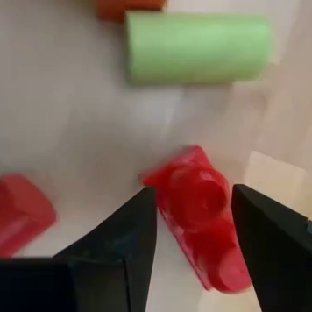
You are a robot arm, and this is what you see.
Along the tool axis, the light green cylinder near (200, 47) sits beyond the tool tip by 1 in.
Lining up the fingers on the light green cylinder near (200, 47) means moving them 0 in right and 2 in up.
